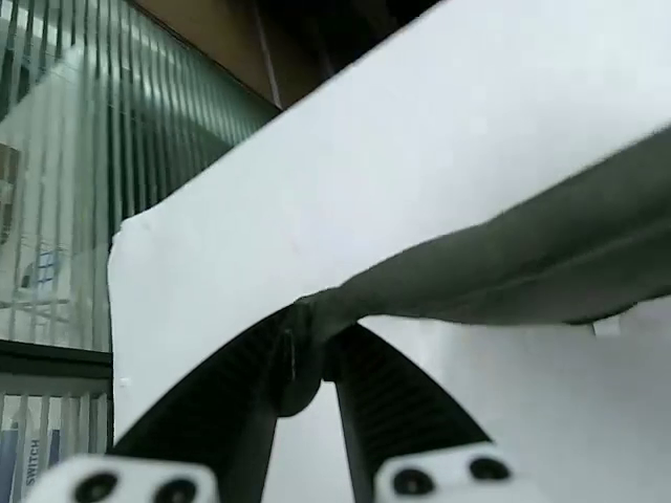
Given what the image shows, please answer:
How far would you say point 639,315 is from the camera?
30.8cm

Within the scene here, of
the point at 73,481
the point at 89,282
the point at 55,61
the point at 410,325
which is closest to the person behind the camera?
the point at 73,481

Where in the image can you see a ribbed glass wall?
(63, 157)

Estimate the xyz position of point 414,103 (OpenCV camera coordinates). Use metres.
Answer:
(0.077, -0.143, 0.459)

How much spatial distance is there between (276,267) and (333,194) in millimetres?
98

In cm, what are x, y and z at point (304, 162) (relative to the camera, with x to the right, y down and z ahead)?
(-3.3, -9.7, 51.9)

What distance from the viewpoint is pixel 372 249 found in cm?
43.7

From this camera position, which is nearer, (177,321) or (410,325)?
(410,325)

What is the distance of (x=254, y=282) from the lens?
0.51 m

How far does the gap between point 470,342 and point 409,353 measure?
0.05 meters

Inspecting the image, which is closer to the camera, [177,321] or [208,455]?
[208,455]

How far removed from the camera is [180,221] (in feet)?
2.01

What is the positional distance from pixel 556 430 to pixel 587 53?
28.7 cm

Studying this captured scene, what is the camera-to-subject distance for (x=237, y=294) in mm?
517

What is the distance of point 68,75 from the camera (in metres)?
0.81

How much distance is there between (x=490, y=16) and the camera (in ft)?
1.44

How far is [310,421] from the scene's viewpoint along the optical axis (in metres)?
0.42

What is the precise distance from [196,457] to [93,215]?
754 mm
